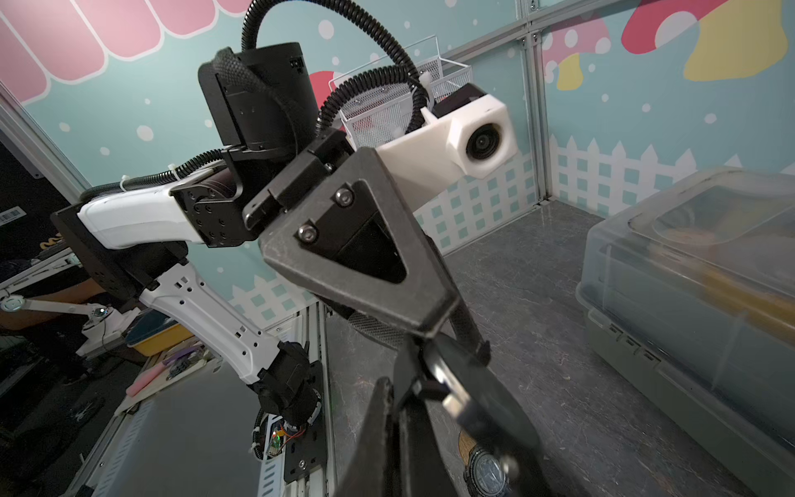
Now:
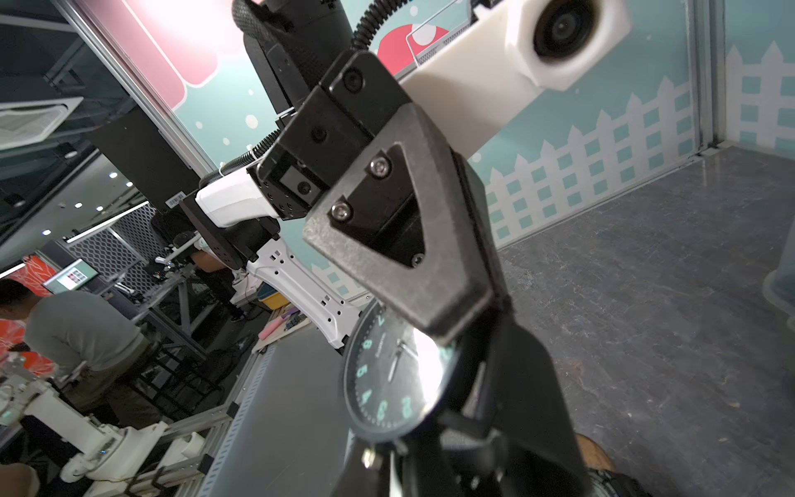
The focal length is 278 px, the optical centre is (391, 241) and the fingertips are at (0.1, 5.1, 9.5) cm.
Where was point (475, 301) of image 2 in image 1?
[451, 304]
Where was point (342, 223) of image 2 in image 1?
[308, 244]
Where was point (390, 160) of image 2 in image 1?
[353, 192]
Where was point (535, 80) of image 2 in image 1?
[465, 170]
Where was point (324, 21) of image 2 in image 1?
[294, 82]
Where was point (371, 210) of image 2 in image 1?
[334, 234]
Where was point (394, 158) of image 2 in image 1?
[358, 191]
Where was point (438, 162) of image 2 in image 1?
[402, 202]
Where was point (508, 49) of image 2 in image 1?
[448, 146]
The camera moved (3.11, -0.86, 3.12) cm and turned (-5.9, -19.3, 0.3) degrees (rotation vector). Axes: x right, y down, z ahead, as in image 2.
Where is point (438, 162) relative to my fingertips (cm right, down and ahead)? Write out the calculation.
Same point in image 1: (402, 202)
Lens distortion: small
With the camera's turn undone = (402, 202) rotated by (5.9, 19.3, -0.3) degrees = (502, 168)
Parallax in x = 502 - 438 = 64 px
Pixels from centre = 502 - 391 = 111 px
Depth = (focal length · move right - pixels from centre · move ahead) / parallax = (278 · 3.11 - 111 · 3.12) / 64 = (864.58 - 346.32) / 64 = 518.26 / 64 = 8.1 cm
Right of the camera ≈ 1.4 cm
Down from the camera ≈ -2.1 cm
Offset = (right, down, depth) - fingertips = (1.4, -2.1, 8.1) - (0.1, 5.1, 9.5) = (1.3, -7.2, -1.4) cm
If I closed now, would that point be between the fingertips? no
